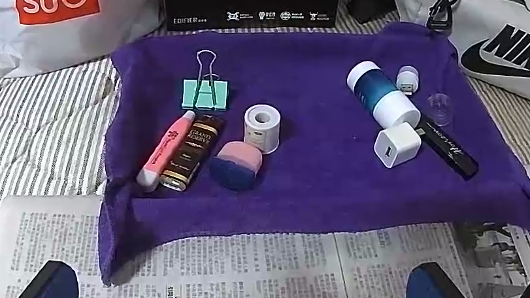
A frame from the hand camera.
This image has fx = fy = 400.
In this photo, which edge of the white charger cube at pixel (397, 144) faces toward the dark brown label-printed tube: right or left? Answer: Left.
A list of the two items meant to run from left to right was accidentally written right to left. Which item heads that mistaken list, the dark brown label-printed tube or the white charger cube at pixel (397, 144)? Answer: The white charger cube.
